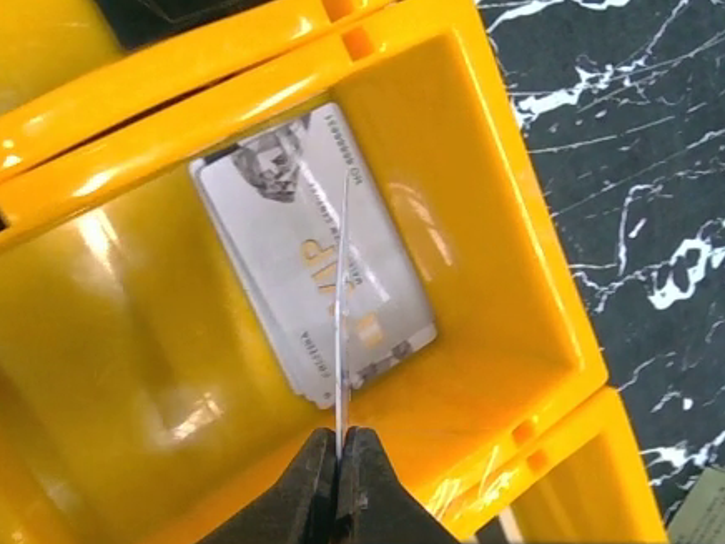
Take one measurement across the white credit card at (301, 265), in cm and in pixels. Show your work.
Actual span ≈ 5.6 cm
Edges: (246, 291), (391, 223)
Span in pixels = √((391 − 246)² + (291 − 223)²) = 160 px
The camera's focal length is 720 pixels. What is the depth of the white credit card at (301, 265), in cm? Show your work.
Depth = focal length × actual span / span in pixels = 720 × 5.6 / 160 = 25.2 cm
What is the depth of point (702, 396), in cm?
34.7
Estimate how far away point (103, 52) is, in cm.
21.1
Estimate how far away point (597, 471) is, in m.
0.24
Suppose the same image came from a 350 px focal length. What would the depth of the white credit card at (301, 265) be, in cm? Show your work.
Depth = focal length × actual span / span in pixels = 350 × 5.6 / 160 = 12.2 cm
